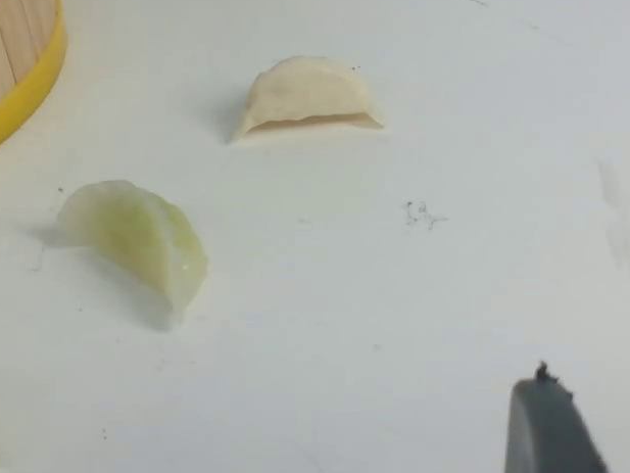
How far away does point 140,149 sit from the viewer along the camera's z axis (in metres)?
0.350

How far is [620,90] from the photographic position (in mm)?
362

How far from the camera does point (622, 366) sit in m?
0.268

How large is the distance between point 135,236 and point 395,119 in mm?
118

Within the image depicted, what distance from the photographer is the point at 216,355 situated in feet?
0.904

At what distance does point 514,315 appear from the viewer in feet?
0.928

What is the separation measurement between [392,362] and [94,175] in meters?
0.138

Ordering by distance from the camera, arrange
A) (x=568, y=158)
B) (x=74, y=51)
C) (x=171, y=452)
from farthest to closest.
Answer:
(x=74, y=51) > (x=568, y=158) > (x=171, y=452)

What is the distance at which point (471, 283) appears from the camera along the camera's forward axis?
293mm

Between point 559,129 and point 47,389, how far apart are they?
0.669 feet

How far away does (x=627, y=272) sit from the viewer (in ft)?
0.964

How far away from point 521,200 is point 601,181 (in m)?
0.030

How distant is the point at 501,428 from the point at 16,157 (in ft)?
0.677

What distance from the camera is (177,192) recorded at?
0.330m

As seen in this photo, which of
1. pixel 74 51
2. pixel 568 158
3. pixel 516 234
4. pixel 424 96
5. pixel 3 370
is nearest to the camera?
pixel 3 370

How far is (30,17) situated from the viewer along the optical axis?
14.07 inches

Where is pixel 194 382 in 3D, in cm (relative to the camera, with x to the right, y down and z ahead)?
(-3.5, 4.2, 26.9)

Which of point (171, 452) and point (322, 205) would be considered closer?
point (171, 452)

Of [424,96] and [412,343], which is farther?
[424,96]

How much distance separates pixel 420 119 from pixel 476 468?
0.501 ft

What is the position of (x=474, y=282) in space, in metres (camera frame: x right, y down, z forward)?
(0.050, 0.014, 0.293)

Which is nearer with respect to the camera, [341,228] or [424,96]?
[341,228]

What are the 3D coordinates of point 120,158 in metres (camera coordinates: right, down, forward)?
(-0.073, -0.029, 0.346)
